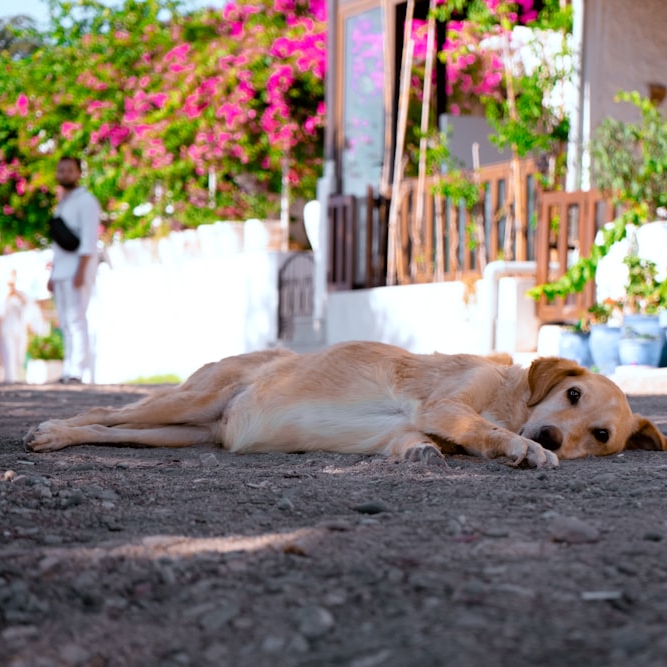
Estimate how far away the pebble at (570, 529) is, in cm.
244.7
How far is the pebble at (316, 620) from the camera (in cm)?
186.1
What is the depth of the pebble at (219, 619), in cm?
189.3
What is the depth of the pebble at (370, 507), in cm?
280.9
